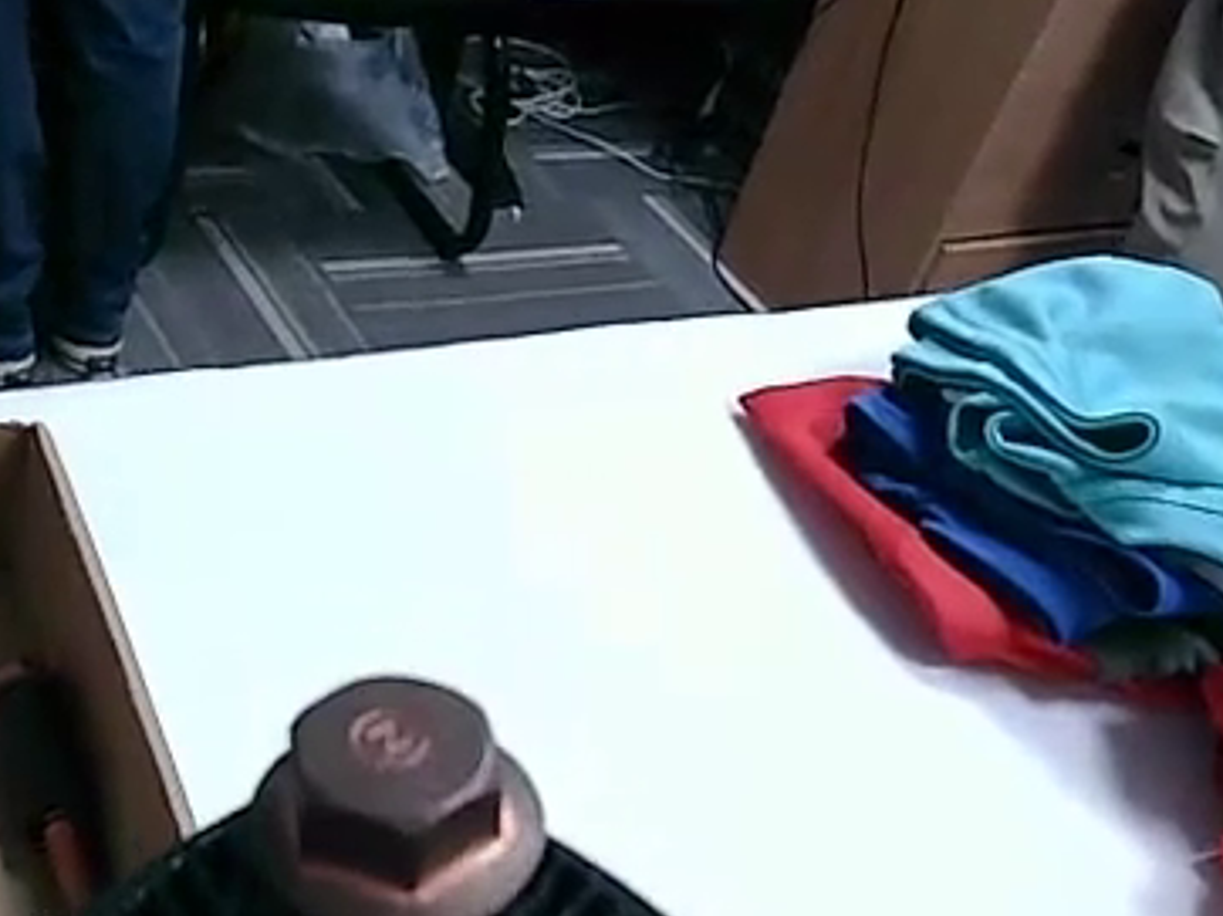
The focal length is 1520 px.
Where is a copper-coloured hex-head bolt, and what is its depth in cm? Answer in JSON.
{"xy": [407, 829], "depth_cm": 11.1}
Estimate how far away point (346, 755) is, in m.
0.116
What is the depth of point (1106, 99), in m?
1.864
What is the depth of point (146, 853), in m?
0.336
